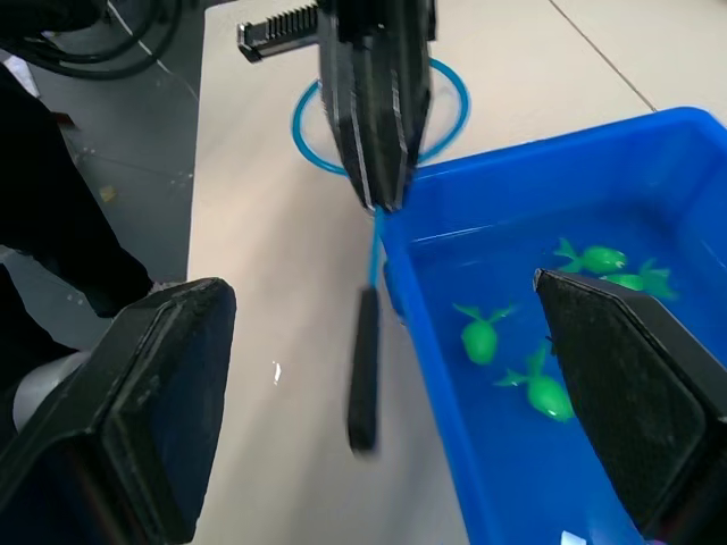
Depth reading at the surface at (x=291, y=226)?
35.4 centimeters.
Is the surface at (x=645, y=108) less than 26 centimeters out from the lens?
No.
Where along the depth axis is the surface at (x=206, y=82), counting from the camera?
47.9 centimeters.
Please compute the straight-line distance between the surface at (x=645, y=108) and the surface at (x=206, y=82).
42.9 centimeters.
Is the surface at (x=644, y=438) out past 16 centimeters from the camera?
No.
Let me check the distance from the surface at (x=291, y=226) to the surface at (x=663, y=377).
31.3 centimeters.
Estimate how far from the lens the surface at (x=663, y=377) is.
6.1 centimeters.
